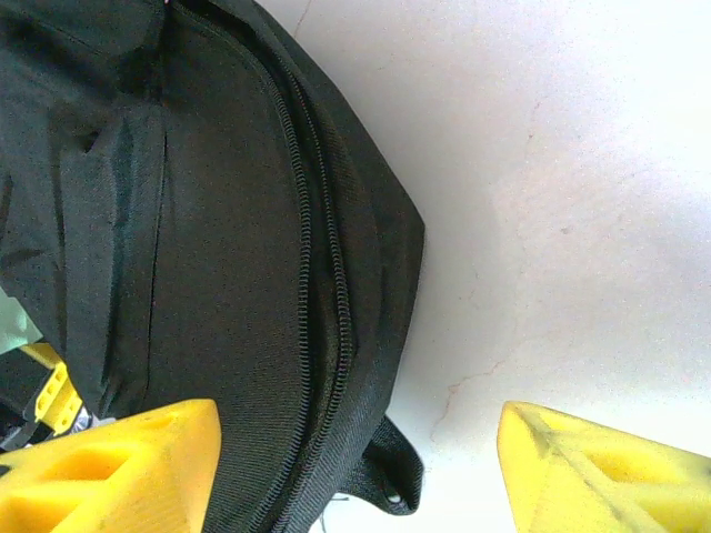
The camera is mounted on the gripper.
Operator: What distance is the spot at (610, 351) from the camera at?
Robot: The depth is 0.164 m.
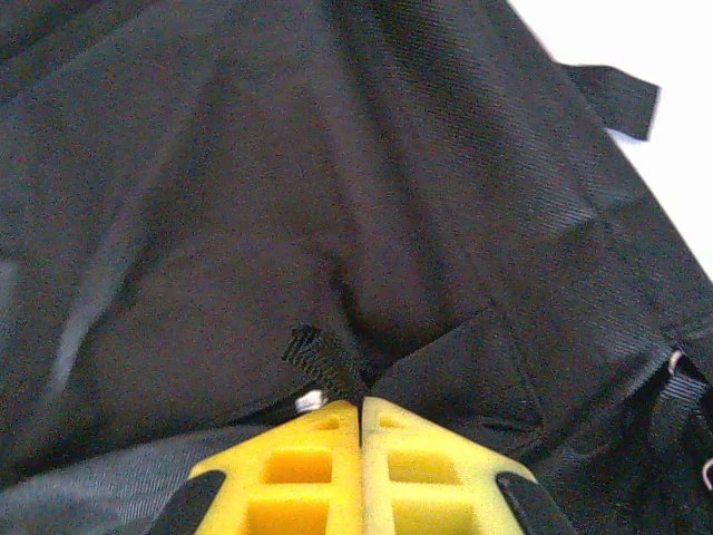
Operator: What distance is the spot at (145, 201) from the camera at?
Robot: The depth is 0.175 m.
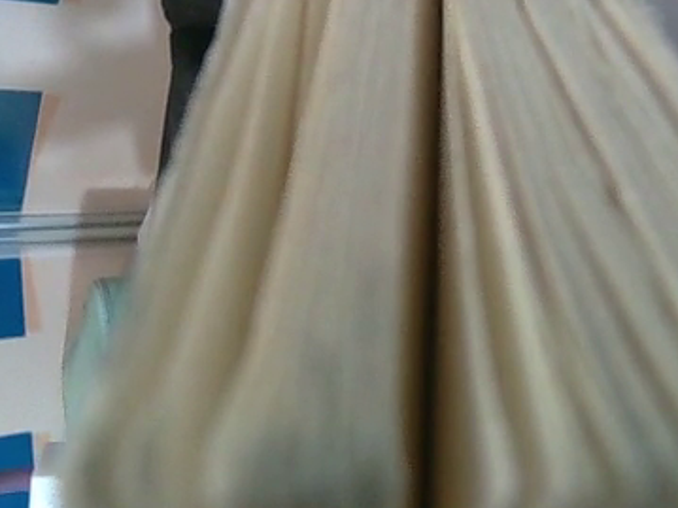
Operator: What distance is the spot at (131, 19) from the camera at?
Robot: The depth is 0.631 m.
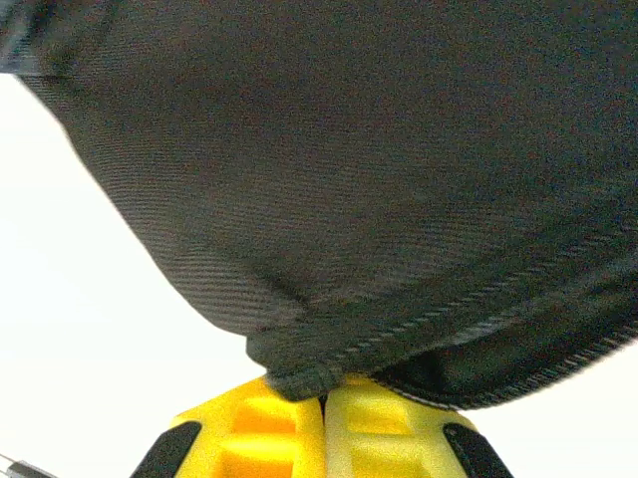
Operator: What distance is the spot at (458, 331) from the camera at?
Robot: The depth is 0.070 m.
